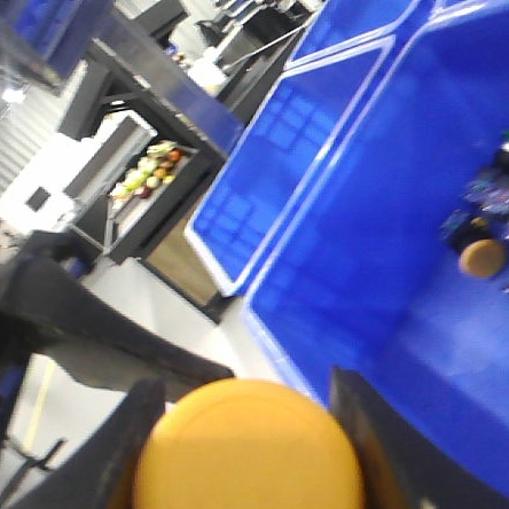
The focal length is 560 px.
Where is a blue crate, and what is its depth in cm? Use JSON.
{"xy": [259, 188], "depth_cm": 94.4}
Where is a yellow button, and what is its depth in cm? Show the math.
Location: (249, 467)
Opposite edges: (138, 464), (358, 464)
Span in pixels = 358 - 138 = 220 px
Actual span ≈ 3.5 cm
Depth = focal length · actual span / span in pixels = 560 · 3.5 / 220 = 8.9 cm
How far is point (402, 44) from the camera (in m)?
0.584
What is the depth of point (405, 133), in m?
0.563
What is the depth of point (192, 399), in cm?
9.6
